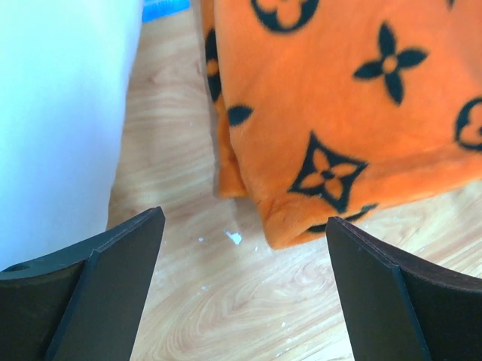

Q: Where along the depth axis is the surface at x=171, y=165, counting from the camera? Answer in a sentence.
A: As far as I can tell, the surface at x=171, y=165 is 243 mm from the camera.
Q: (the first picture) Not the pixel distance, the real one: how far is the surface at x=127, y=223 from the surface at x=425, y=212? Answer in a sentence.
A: Measured in 3D, the distance from the surface at x=127, y=223 to the surface at x=425, y=212 is 272 mm.
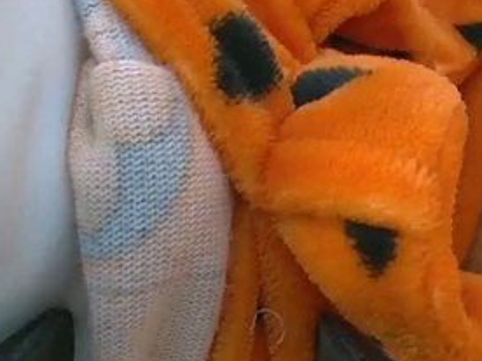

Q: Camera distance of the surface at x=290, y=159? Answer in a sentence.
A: From the lens, the surface at x=290, y=159 is about 120 mm away.
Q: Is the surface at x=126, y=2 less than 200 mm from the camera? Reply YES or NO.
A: YES
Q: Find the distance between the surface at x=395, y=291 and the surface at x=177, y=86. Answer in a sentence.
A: distance from the surface at x=395, y=291 to the surface at x=177, y=86 is roughly 52 mm
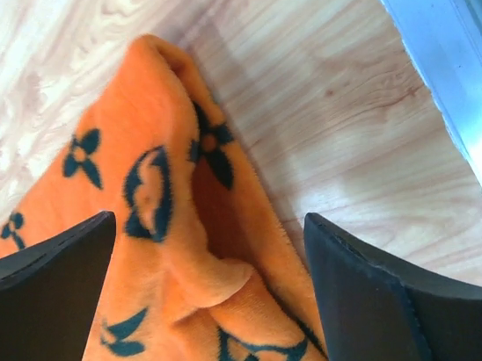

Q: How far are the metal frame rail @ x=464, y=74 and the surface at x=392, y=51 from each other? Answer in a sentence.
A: A string stretched from the metal frame rail @ x=464, y=74 to the surface at x=392, y=51 would measure 32 mm.
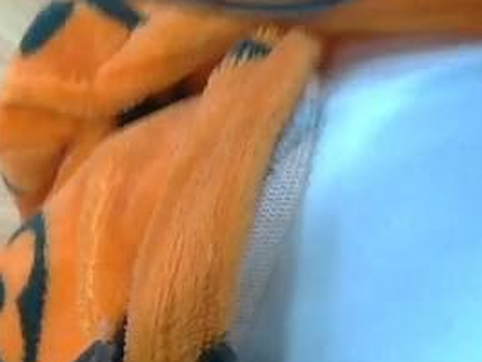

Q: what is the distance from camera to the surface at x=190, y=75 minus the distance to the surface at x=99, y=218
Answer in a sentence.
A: From the camera, the surface at x=190, y=75 is more distant than the surface at x=99, y=218 by 37 mm.
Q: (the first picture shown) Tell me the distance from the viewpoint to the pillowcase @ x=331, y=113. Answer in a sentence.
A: Measured from the camera, the pillowcase @ x=331, y=113 is 219 mm away.
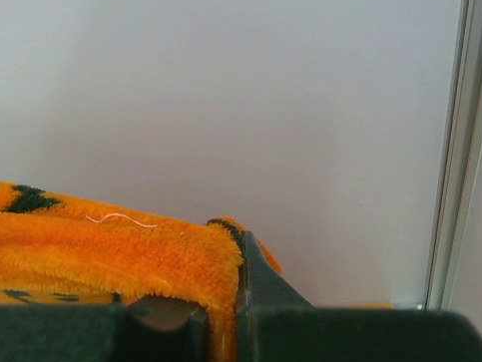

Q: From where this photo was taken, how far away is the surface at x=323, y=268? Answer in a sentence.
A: The surface at x=323, y=268 lies at roughly 614 mm from the camera.
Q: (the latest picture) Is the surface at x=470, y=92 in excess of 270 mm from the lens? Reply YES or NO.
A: YES
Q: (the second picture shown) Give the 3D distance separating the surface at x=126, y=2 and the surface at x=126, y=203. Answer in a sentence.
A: Between the surface at x=126, y=2 and the surface at x=126, y=203, the distance is 33 mm.
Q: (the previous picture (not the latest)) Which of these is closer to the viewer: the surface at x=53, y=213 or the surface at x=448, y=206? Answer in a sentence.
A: Depth-wise, of the surface at x=53, y=213 and the surface at x=448, y=206, the nearer is the surface at x=448, y=206.
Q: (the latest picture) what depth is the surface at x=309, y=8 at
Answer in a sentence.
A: In camera coordinates, the surface at x=309, y=8 has a depth of 374 mm.
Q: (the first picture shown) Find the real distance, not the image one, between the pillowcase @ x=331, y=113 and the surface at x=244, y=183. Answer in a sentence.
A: The distance separating the pillowcase @ x=331, y=113 and the surface at x=244, y=183 is roughly 84 mm.
